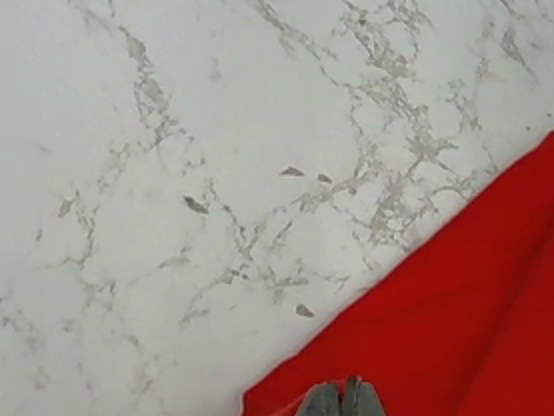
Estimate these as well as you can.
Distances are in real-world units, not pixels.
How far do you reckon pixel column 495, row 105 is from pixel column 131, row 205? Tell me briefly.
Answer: Somewhere around 25.7 centimeters.
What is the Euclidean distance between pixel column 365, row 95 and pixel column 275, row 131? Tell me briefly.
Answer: approx 7.0 centimeters
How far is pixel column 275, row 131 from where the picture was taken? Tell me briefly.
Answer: About 49.7 centimeters.
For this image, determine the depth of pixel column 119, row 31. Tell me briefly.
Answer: About 51.7 centimeters.
